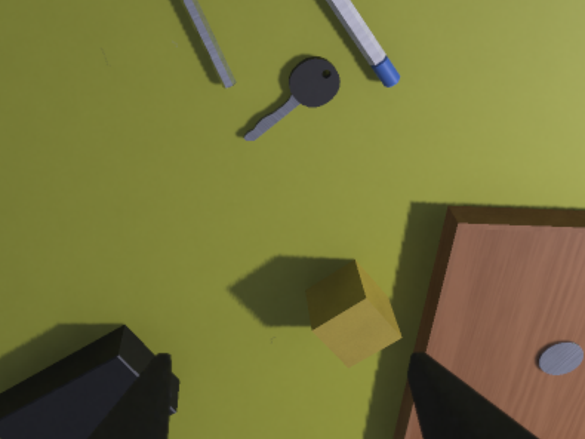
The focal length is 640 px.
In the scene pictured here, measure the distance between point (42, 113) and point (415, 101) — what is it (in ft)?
0.57

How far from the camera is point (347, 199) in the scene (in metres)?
0.32

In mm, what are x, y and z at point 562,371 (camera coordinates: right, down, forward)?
(154, 87, 391)

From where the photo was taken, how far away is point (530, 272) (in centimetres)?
35.4

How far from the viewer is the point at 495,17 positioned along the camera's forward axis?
0.28 metres

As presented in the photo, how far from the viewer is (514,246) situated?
34.4 cm

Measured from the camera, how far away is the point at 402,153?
0.31 metres

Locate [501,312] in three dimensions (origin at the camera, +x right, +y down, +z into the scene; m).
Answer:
(0.114, 0.050, 0.367)

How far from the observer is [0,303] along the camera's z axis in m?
0.34

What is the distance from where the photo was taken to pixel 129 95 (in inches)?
11.26

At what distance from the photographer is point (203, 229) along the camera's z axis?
327 millimetres

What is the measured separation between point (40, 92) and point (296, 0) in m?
0.12
